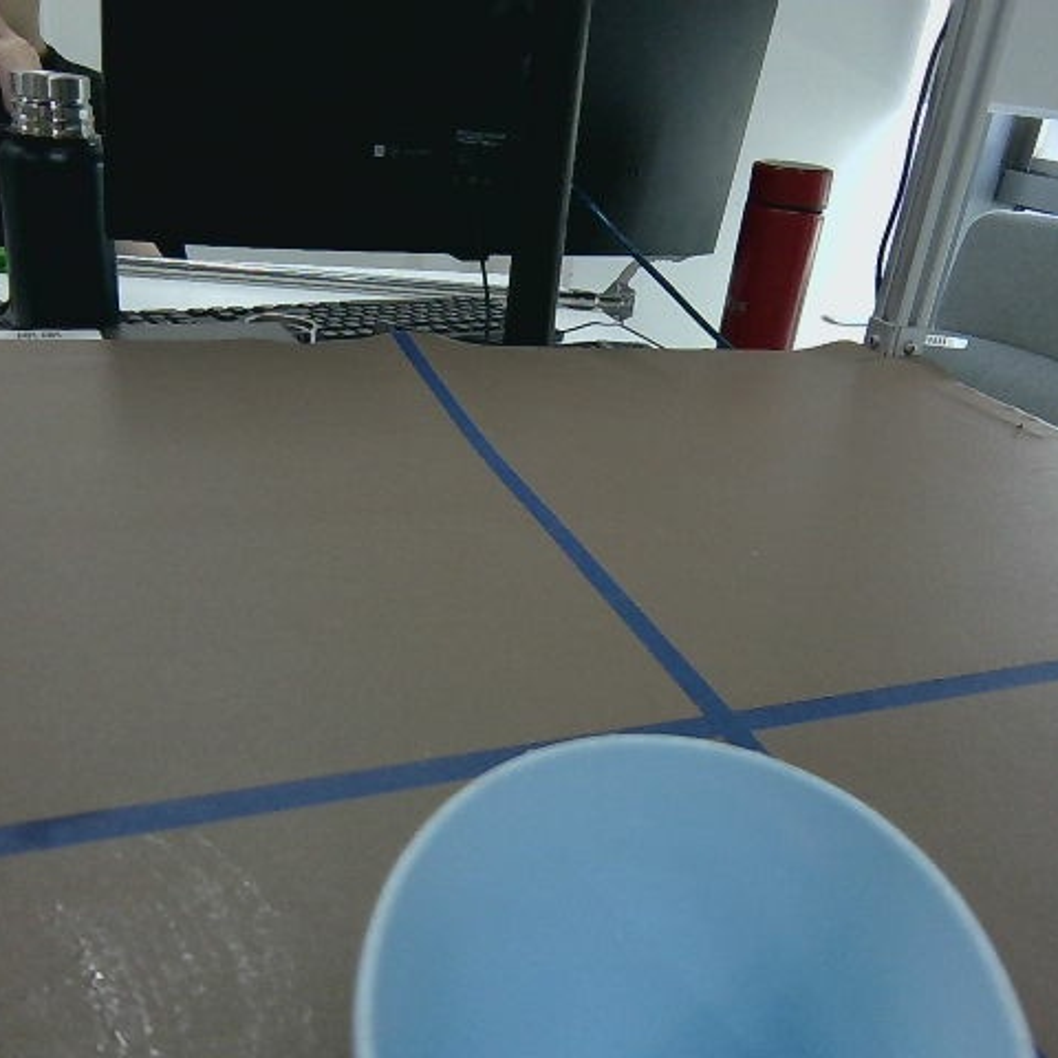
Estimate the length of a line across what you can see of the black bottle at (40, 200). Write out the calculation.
Real span ≈ 6.1 cm
Opposite edges: (3, 204), (101, 196)
Span in the image = sqrt((101 - 3)^2 + (204 - 196)^2) = 98 px
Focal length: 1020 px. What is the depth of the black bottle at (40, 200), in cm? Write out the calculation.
Depth = focal length * real span / span in the image = 1020 * 6.1 / 98 = 63.5 cm
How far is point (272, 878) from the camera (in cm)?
23.3
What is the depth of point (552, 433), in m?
0.531
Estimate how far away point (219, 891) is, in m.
0.227
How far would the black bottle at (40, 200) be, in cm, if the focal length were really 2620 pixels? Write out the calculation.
Depth = focal length * real span / span in the image = 2620 * 6.1 / 98 = 163.1 cm
